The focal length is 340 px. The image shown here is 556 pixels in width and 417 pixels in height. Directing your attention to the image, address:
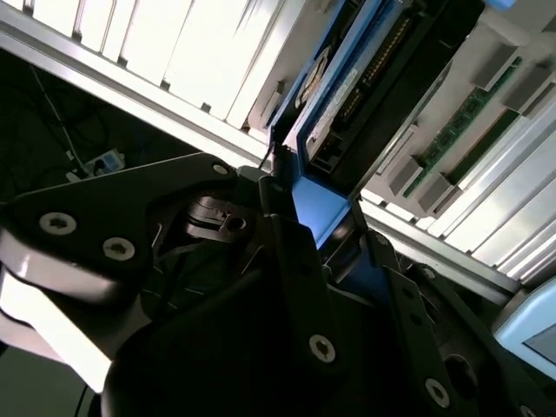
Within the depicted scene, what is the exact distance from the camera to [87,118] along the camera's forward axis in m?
1.150

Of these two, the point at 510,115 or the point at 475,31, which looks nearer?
the point at 475,31

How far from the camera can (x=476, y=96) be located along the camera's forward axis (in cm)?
27.7

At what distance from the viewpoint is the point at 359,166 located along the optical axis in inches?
5.16

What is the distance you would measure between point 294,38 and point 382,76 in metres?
0.179

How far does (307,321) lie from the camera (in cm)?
7.0

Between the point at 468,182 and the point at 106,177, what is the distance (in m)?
0.343

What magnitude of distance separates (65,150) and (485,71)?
130.8 cm

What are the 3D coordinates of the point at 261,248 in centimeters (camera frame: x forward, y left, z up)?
(9.3, 0.4, -1.1)

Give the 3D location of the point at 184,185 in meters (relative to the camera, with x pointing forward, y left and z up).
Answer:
(0.095, 0.026, 0.006)

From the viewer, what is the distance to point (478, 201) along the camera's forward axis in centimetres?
34.6

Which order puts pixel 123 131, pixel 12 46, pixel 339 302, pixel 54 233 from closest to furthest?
pixel 54 233 < pixel 339 302 < pixel 12 46 < pixel 123 131

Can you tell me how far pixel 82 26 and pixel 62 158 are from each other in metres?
1.117

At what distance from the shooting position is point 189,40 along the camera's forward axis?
11.08 inches

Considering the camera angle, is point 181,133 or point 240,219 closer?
point 240,219

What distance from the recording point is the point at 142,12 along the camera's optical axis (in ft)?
0.894

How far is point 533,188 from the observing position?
13.24 inches
